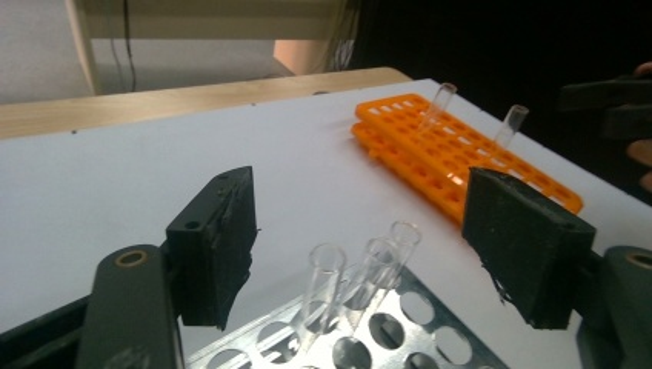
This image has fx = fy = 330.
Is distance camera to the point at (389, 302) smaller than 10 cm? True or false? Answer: False.
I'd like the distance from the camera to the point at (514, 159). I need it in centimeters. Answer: About 38.2 cm.
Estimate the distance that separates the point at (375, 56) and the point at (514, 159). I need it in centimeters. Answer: About 126.6 cm.
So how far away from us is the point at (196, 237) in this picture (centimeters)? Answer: About 6.9 cm.
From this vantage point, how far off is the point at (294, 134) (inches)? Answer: About 16.2 in.
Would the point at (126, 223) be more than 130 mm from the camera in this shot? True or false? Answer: True.
